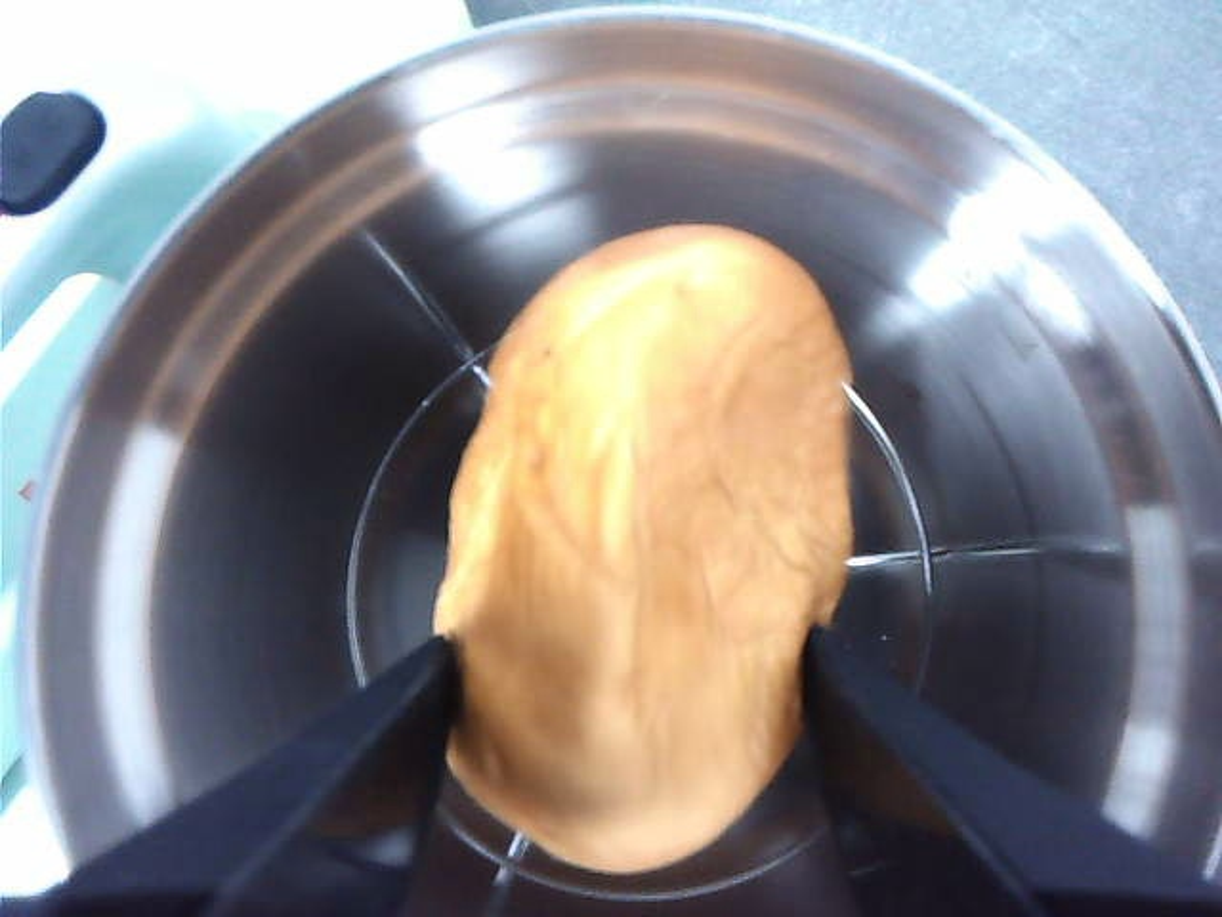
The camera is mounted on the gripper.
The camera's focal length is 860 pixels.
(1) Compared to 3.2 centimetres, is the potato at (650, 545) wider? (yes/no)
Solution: Yes.
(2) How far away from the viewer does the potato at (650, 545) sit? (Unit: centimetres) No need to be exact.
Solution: It's roughly 10 centimetres from the lens.
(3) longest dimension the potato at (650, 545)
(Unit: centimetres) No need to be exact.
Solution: Probably 8 centimetres.
